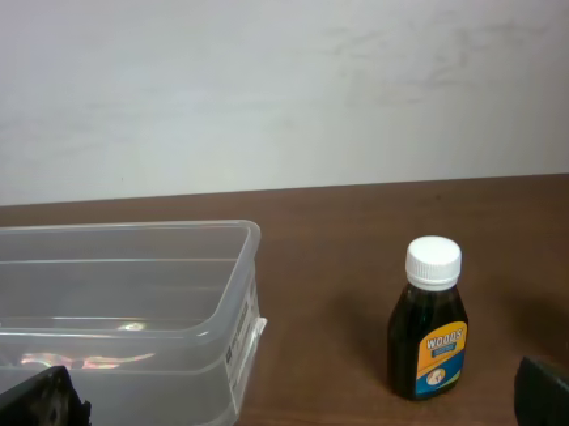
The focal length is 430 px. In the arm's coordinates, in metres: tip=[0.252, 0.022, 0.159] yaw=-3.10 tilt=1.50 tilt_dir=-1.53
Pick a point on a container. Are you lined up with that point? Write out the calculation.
Container: at (119, 301)
Spot straight below the gripper: below the image
Error right in the image: about -0.163 m
Error up in the image: about 0.245 m
Image right, in the arm's axes = (cos(yaw), sin(yaw)) = (cos(-3.10), sin(-3.10)) = (-0.999, -0.042)
Image up, in the arm's axes = (-sin(yaw), cos(yaw)) = (0.042, -0.999)
Move = error right * image right + error up * image up = -0.163 * (-0.999, -0.042) + 0.245 * (0.042, -0.999) = (0.173, -0.238) m
New position = tip + move = (0.252, 0.022) + (0.173, -0.238) = (0.425, -0.216) m
Distance to move = sqrt(0.173^2 + (-0.238)^2) = 0.294 m
Lined up (within 0.02 m)? 0.294 >= 0.02, so no
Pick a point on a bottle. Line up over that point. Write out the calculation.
Bottle: at (428, 322)
Spot straight below the gripper: below the image
Error right in the image: about 0.080 m
Error up in the image: about 0.131 m
Image right, in the arm's axes = (cos(yaw), sin(yaw)) = (cos(-3.10), sin(-3.10)) = (-0.999, -0.042)
Image up, in the arm's axes = (-sin(yaw), cos(yaw)) = (0.042, -0.999)
Move = error right * image right + error up * image up = 0.080 * (-0.999, -0.042) + 0.131 * (0.042, -0.999) = (-0.074, -0.134) m
New position = tip + move = (0.252, 0.022) + (-0.074, -0.134) = (0.178, -0.112) m
Distance to move = sqrt((-0.074)^2 + (-0.134)^2) = 0.153 m
Lined up already (within 0.02 m)? 0.153 >= 0.02, so no
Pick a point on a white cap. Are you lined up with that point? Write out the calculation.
White cap: at (433, 254)
Spot straight below the gripper: below the image
Error right in the image: about 0.083 m
Error up in the image: about 0.142 m
Image right, in the arm's axes = (cos(yaw), sin(yaw)) = (cos(-3.10), sin(-3.10)) = (-0.999, -0.042)
Image up, in the arm's axes = (-sin(yaw), cos(yaw)) = (0.042, -0.999)
Move = error right * image right + error up * image up = 0.083 * (-0.999, -0.042) + 0.142 * (0.042, -0.999) = (-0.077, -0.145) m
New position = tip + move = (0.252, 0.022) + (-0.077, -0.145) = (0.175, -0.123) m
Distance to move = sqrt((-0.077)^2 + (-0.145)^2) = 0.164 m
Lined up (within 0.02 m)? 0.164 >= 0.02, so no
